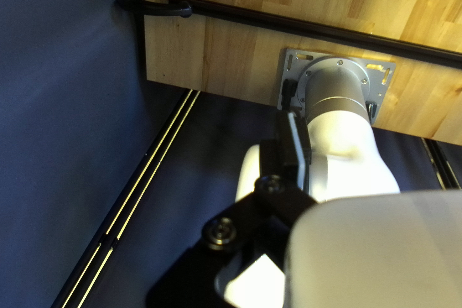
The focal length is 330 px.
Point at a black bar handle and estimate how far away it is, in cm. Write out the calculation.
Pixel: (132, 4)
Edges: (116, 1), (192, 11)
Apparent size = √((192 − 116)² + (11 − 1)²) = 77 px
Real size ≈ 12.4 cm
Depth = focal length × real size ÷ apparent size = 330 × 12.4 ÷ 77 = 53.1 cm
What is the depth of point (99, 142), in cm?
56.7
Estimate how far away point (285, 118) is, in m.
0.13
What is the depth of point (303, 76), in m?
0.58
